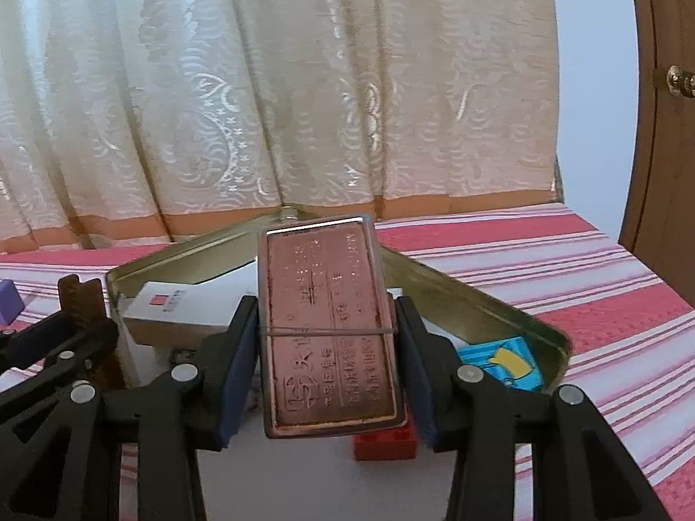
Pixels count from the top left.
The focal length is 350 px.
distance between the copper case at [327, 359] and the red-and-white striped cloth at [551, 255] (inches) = 12.5
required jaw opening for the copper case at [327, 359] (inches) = 1.6
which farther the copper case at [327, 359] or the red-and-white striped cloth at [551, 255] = red-and-white striped cloth
